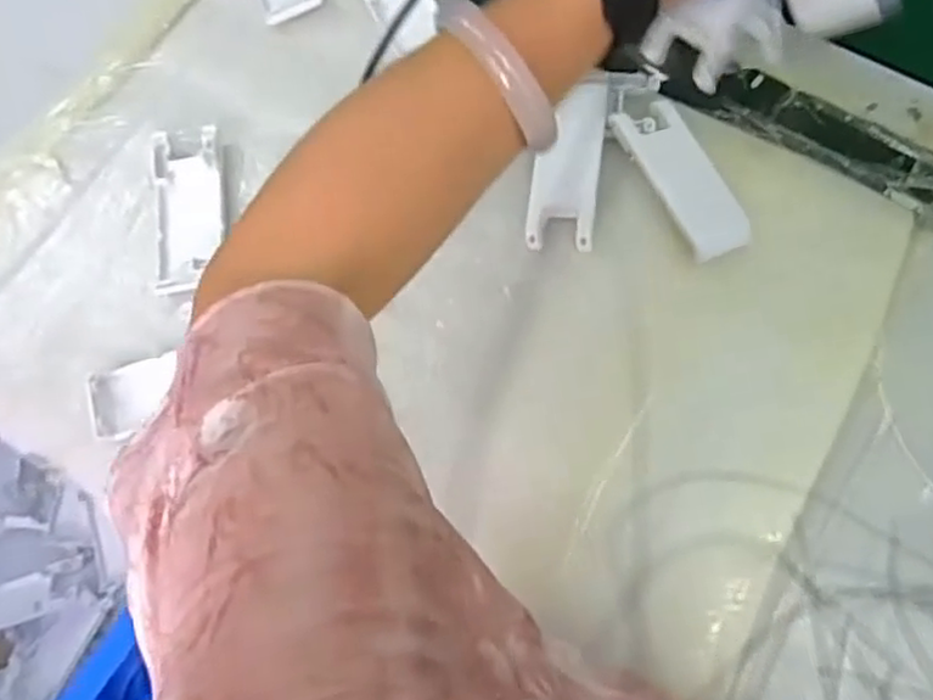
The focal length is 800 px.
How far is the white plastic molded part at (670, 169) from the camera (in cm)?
45.9
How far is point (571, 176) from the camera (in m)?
0.461
